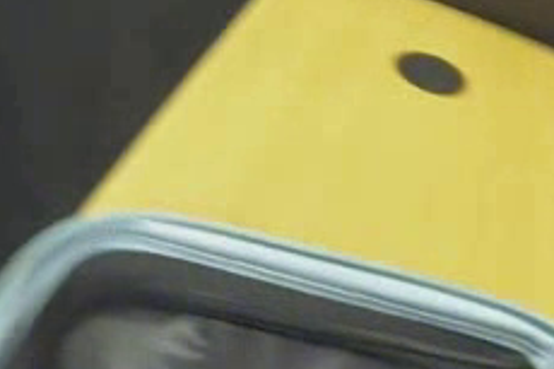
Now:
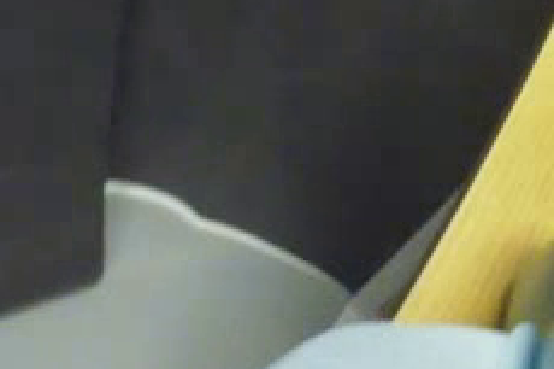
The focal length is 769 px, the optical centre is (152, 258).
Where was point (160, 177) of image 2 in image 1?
hidden
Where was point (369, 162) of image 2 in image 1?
hidden
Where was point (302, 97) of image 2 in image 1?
hidden
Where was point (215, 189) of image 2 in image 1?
hidden
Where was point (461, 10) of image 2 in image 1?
hidden
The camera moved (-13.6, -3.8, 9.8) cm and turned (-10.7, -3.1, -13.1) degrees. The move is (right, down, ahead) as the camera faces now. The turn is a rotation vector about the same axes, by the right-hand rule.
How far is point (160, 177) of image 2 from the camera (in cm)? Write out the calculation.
Match in image 1: hidden, so can't triangulate
Estimated depth ~ 101.0 cm
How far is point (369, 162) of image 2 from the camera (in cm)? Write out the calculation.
Match in image 1: hidden, so can't triangulate
Estimated depth ~ 85.2 cm
